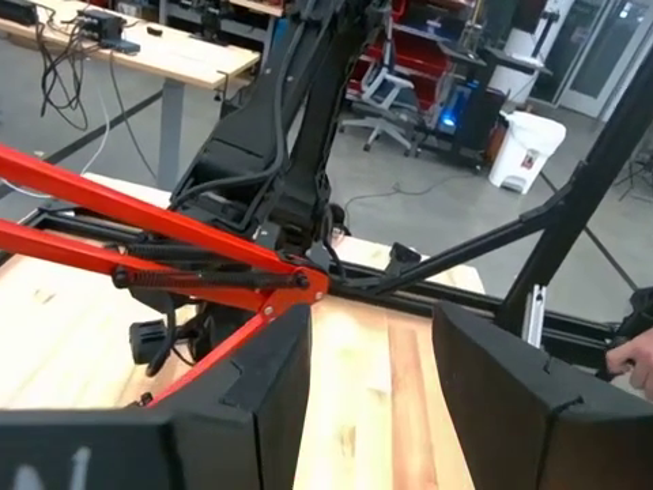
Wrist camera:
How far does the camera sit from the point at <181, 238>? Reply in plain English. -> The depth is 23.3 cm.
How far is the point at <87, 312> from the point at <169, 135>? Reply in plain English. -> Straight line: 181.2 cm.
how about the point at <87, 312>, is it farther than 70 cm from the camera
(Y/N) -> N
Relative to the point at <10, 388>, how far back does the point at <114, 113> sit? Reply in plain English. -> 266.1 cm farther.
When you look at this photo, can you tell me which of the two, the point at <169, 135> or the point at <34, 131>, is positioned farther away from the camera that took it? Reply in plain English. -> The point at <34, 131> is the more distant one.
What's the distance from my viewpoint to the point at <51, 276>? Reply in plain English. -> Close to 58.0 cm.
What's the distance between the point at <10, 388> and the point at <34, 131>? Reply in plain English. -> About 276.6 cm.
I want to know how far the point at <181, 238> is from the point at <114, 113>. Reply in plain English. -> Estimated: 332.2 cm.
